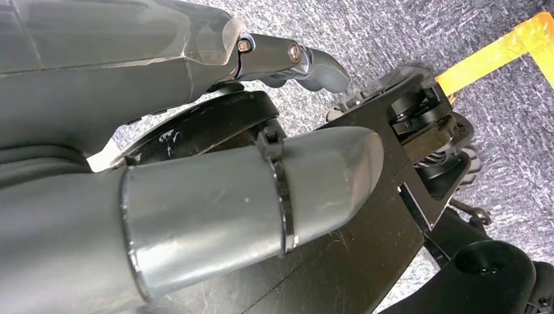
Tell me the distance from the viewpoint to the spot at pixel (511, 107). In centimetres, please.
The camera is 55.1 centimetres from the spot at pixel (511, 107).

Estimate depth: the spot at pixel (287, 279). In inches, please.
5.1 inches or so.

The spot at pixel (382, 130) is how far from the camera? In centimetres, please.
17.7 centimetres or so.

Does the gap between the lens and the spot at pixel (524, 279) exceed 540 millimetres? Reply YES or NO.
NO

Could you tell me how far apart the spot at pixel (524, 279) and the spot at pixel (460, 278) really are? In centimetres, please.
approx 4.6 centimetres

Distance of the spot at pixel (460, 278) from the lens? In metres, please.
0.255 metres from the camera.

